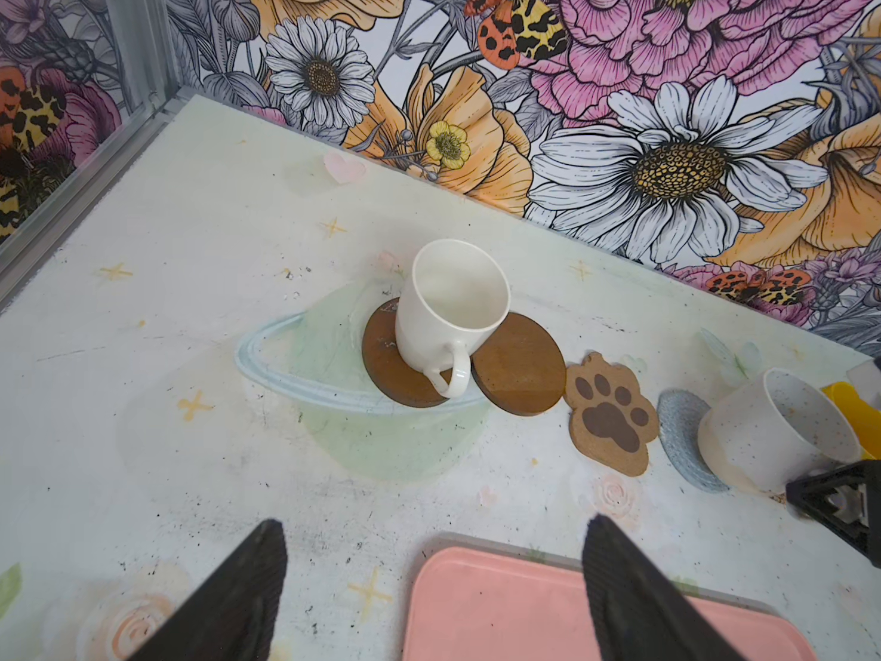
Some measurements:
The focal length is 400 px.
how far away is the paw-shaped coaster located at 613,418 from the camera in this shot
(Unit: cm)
about 43.0 cm
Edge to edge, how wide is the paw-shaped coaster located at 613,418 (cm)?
about 11.3 cm
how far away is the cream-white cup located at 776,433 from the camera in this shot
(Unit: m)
about 0.349 m
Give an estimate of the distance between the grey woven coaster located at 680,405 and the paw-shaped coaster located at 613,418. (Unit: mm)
about 109 mm
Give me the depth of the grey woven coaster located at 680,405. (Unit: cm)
about 47.5 cm
